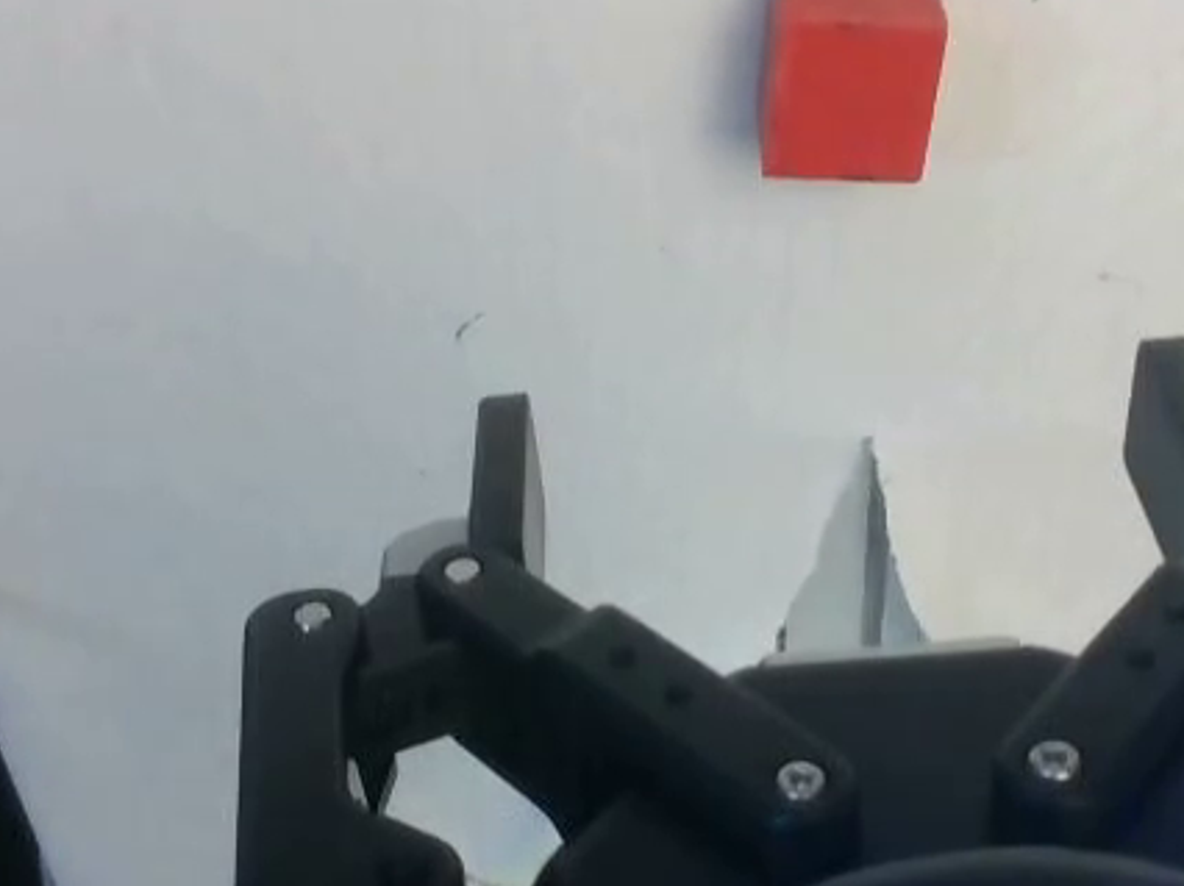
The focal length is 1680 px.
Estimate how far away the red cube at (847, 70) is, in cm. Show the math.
Actual size: about 4.9 cm
Endpoints: (767, 66), (936, 76)
Apparent size = sqrt((936 - 767)^2 + (76 - 66)^2) = 169 px
Depth = focal length * actual size / apparent size = 1680 * 4.9 / 169 = 48.7 cm
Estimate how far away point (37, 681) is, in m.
0.73
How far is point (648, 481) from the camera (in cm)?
65.3
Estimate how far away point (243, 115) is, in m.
0.56
